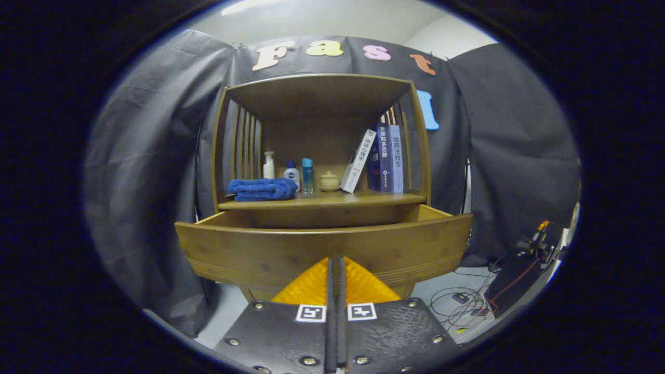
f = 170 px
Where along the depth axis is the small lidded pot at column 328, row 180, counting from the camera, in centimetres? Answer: approx. 62.7 centimetres
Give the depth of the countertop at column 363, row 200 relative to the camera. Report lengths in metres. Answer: approx. 0.380 metres
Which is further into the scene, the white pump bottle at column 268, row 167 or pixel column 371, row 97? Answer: the white pump bottle at column 268, row 167
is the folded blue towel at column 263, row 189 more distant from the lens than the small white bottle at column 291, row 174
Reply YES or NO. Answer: NO
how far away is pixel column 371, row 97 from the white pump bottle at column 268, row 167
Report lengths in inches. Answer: approx. 19.4 inches
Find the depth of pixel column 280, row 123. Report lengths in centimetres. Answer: approx. 69.3 centimetres
